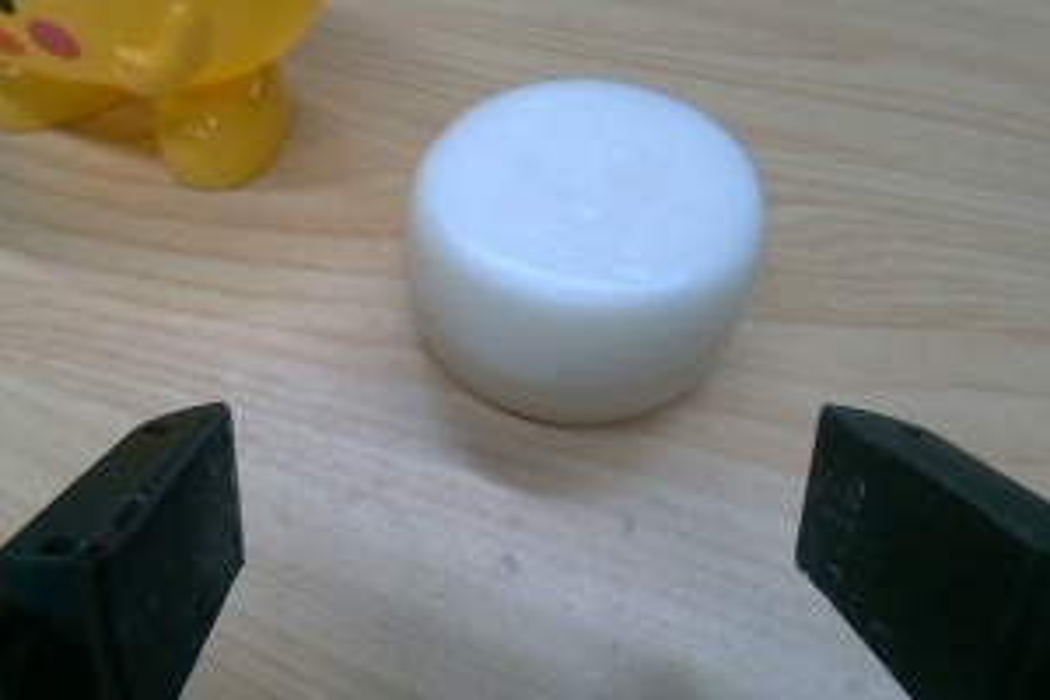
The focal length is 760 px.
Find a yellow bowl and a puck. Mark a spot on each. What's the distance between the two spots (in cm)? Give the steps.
Yellow bowl: at (138, 57), depth ≈ 15.2 cm
Puck: at (589, 239), depth ≈ 12.6 cm
Difference in the image plane ≈ 9.6 cm
Depth difference = 15.2 − 12.6 = 2.6 cm
Total distance = √(difference in the image plane² + depth difference²) = √(9.6² + 2.6²) = 9.9 cm
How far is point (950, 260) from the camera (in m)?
0.173
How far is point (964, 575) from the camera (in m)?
0.069
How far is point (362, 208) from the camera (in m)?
0.184
